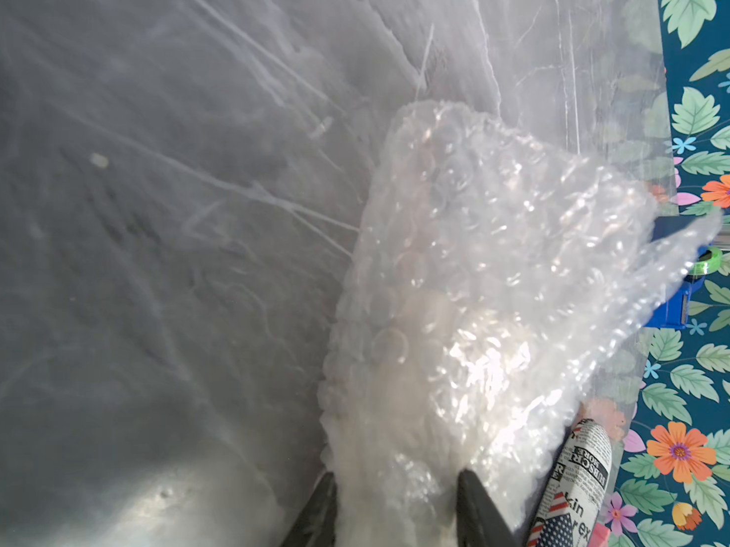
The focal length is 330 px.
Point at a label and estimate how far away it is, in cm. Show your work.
Pixel: (573, 497)
Edges: (542, 496), (597, 516)
Size in the image = √((597 - 542)² + (516 - 496)²) = 59 px
Physical size ≈ 4.9 cm
Depth = focal length · physical size / size in the image = 330 · 4.9 / 59 = 27.4 cm
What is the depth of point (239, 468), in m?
0.109
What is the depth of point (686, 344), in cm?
58.9
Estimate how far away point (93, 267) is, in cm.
7.8
